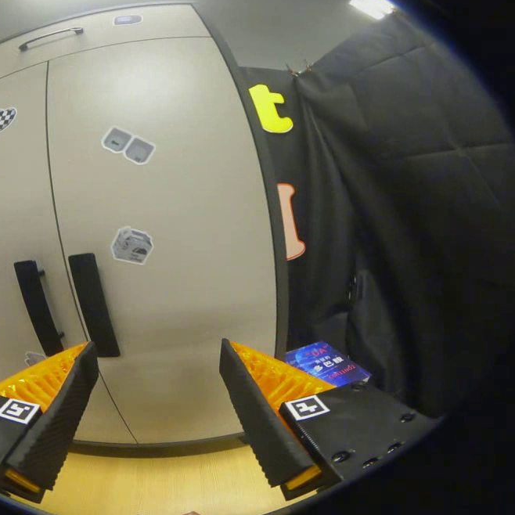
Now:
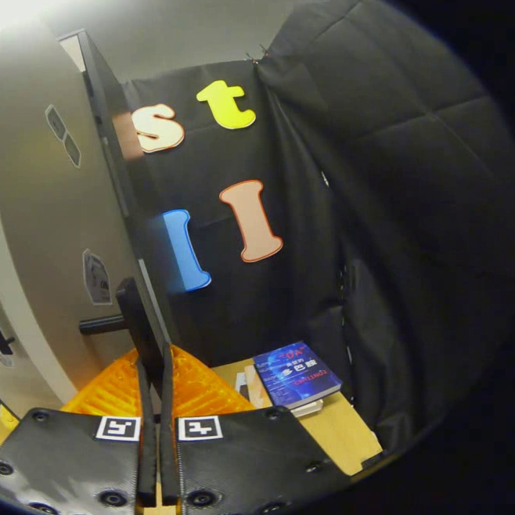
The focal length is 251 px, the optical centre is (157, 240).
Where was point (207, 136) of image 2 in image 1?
hidden
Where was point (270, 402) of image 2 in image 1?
hidden
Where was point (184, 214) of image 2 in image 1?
hidden
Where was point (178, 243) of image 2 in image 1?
hidden
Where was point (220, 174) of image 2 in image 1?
hidden
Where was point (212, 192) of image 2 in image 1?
hidden
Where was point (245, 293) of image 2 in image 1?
hidden
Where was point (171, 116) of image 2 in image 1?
hidden
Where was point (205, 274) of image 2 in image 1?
hidden
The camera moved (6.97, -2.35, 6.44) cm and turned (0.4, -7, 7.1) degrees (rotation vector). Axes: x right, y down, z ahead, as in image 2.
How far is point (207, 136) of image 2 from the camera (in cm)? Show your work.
In image 1: hidden, so can't triangulate
Depth by eye ≈ 86.0 cm
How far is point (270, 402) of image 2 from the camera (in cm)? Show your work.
In image 1: hidden, so can't triangulate
Depth by eye ≈ 45.1 cm
